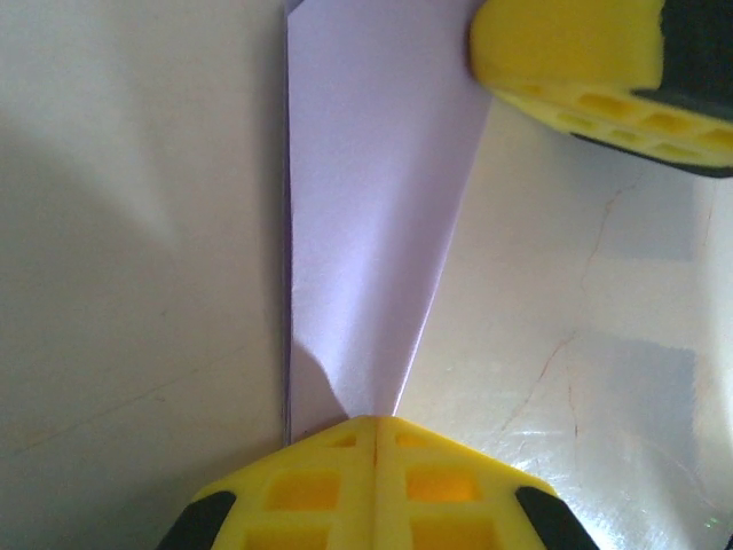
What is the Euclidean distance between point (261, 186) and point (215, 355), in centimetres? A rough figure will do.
3 cm
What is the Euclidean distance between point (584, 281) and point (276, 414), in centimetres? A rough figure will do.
11 cm
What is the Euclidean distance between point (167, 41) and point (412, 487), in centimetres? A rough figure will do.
8 cm
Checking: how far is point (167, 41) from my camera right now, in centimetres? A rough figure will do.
6 cm
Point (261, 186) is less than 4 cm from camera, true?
no
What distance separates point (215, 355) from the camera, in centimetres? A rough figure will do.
7 cm
